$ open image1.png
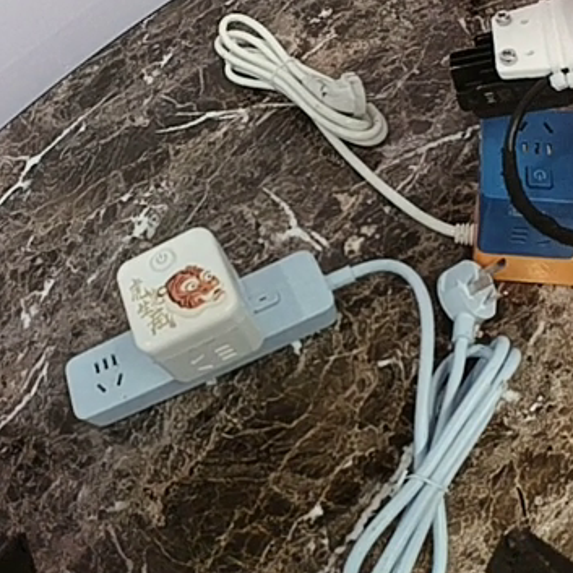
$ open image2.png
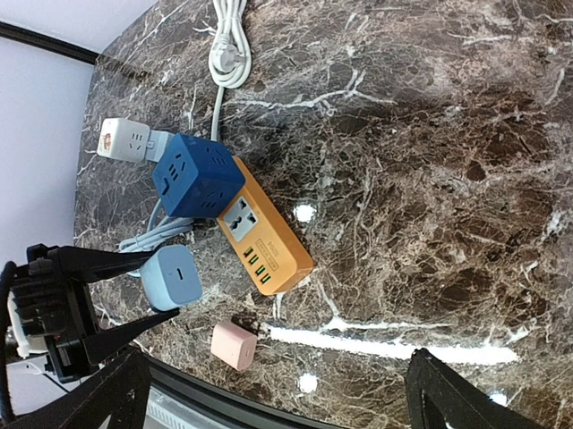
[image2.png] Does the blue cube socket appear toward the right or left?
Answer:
left
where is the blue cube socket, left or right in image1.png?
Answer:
right
